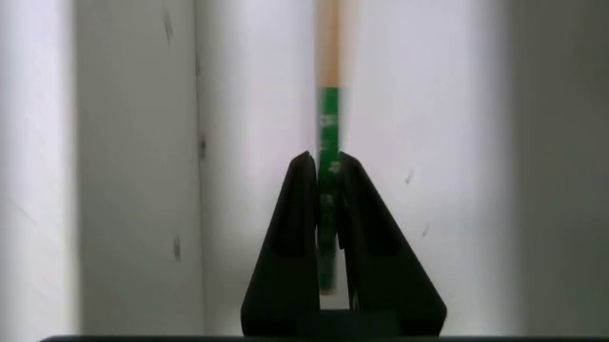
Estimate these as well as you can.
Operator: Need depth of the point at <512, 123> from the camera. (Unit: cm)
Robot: 22.0 cm
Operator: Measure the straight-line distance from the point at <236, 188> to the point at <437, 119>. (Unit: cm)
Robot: 14.5 cm
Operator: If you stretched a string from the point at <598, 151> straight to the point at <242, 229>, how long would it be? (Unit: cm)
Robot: 26.0 cm
